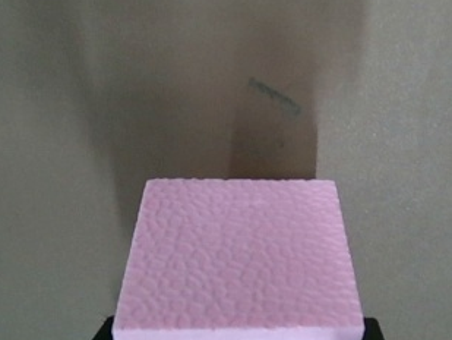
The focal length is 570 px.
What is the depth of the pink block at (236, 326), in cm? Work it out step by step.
Actual size ~ 6.0 cm
Opposite edges: (114, 326), (363, 326)
Size in the image = 363 - 114 = 249 px
Depth = focal length * actual size / size in the image = 570 * 6.0 / 249 = 13.7 cm
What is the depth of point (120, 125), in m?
0.193
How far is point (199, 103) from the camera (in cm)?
18.9
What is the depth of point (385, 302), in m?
0.228
